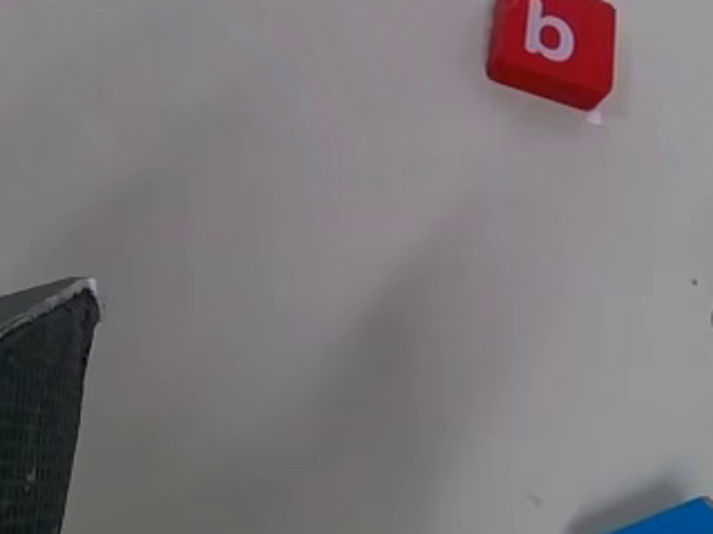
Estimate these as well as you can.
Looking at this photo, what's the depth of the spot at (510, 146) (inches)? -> 8.5 inches
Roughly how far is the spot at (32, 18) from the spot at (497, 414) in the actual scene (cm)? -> 13.2 centimeters
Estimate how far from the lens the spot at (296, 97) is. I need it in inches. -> 8.0 inches
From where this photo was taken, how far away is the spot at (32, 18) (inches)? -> 7.5 inches
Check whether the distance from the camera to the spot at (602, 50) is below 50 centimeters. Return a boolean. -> true
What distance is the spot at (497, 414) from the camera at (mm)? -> 183 millimeters
